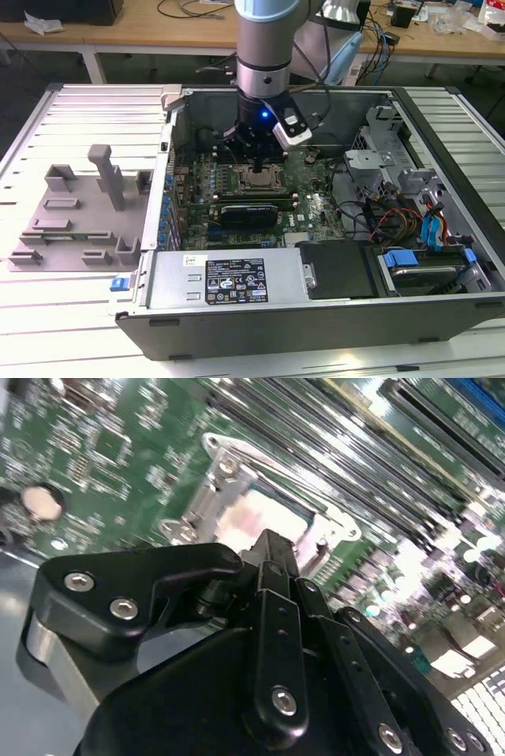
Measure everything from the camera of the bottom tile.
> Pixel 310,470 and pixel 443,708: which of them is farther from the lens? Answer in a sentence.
Pixel 310,470, it's more distant.
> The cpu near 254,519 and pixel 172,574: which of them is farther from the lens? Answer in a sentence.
The cpu near 254,519, it's more distant.
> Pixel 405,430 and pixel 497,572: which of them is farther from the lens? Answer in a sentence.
Pixel 497,572, it's more distant.
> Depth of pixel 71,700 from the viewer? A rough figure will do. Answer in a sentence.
The depth is 68 mm.
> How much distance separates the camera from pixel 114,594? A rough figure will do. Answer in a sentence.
The camera is 73 mm from pixel 114,594.
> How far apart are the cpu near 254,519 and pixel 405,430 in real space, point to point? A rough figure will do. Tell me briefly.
Close to 90 mm.
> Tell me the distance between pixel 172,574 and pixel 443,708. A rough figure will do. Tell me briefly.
Close to 85 mm.
